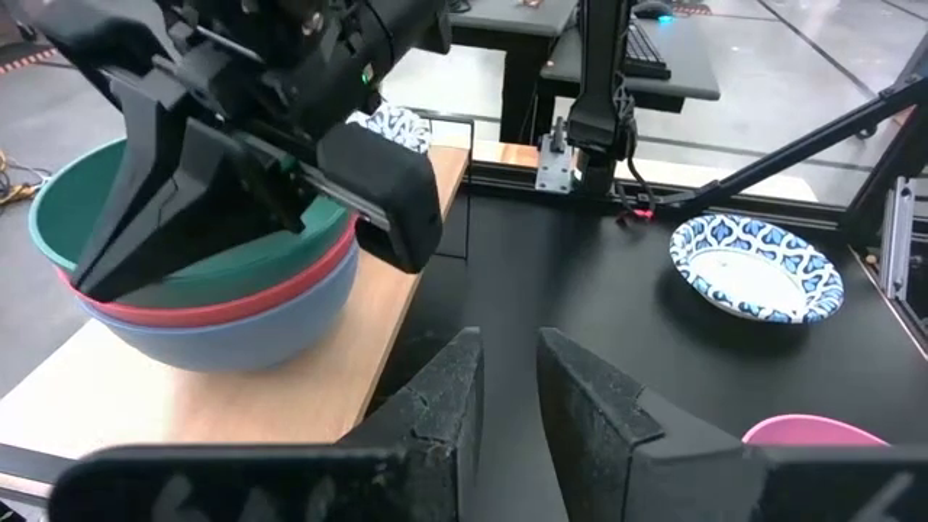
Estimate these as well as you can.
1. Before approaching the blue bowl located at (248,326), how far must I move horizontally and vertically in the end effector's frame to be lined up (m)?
Left: 0.112 m, down: 0.045 m
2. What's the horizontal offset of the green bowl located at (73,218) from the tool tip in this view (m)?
Left: 0.211 m
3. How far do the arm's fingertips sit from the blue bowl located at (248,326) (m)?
0.155 m
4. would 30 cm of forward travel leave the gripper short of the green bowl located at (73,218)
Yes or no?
No
